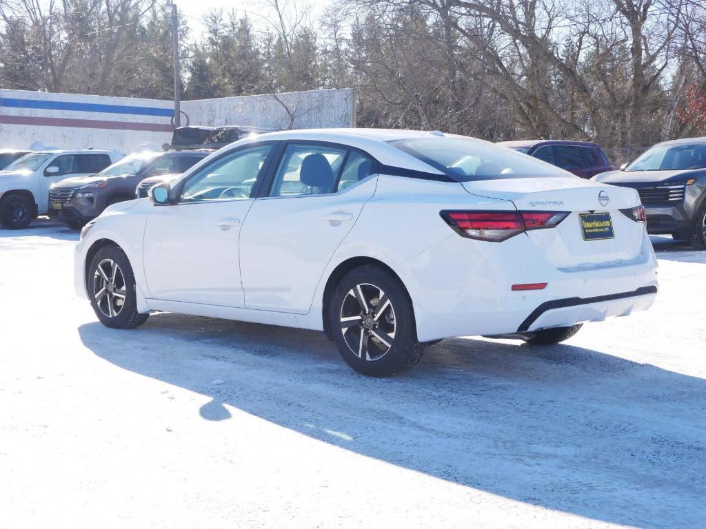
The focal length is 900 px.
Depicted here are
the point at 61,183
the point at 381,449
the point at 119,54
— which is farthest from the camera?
the point at 119,54

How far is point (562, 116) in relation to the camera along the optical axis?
30922 mm

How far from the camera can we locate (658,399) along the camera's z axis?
5266 mm

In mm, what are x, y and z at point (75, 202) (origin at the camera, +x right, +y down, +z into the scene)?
(-5521, -1228, 18000)

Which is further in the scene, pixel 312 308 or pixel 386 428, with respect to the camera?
pixel 312 308

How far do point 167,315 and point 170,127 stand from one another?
28042 mm

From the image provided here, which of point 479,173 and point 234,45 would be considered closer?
point 479,173

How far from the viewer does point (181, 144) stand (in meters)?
23.5

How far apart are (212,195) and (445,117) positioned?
74.4 ft

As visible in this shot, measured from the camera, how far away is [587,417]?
4.90m

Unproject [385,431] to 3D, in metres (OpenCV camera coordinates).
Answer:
(0.17, 0.86, 4.66)

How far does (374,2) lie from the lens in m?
27.8

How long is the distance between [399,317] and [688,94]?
2777cm

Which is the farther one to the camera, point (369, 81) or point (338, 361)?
point (369, 81)

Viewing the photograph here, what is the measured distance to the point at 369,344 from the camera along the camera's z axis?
18.8 feet

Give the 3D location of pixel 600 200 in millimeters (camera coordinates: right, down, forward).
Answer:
(1518, -391, 5543)

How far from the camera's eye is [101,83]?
5169cm

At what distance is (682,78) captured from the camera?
91.4 ft

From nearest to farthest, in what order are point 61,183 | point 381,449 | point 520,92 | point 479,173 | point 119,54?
point 381,449
point 479,173
point 61,183
point 520,92
point 119,54

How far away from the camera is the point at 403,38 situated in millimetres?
28250

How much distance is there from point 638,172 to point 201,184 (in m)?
9.08

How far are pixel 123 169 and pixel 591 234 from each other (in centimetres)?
1466

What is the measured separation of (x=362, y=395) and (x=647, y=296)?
1974 millimetres
